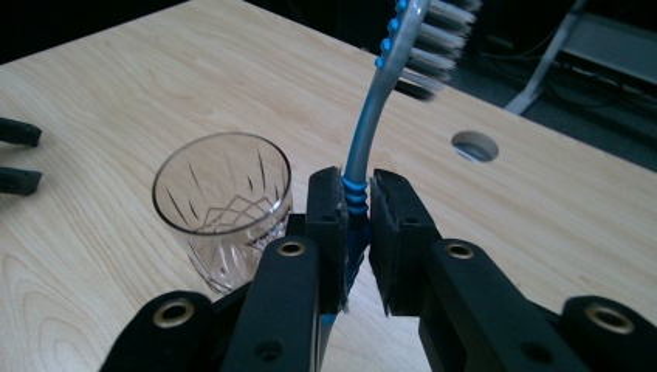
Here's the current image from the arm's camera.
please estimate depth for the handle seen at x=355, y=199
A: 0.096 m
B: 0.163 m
A
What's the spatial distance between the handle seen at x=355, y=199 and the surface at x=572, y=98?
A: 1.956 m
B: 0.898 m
A
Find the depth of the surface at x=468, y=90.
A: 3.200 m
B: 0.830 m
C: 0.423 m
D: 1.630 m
D
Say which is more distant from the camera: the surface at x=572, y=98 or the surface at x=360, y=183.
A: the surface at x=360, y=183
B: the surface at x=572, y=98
B
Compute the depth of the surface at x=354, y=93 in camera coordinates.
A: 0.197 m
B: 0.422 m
B
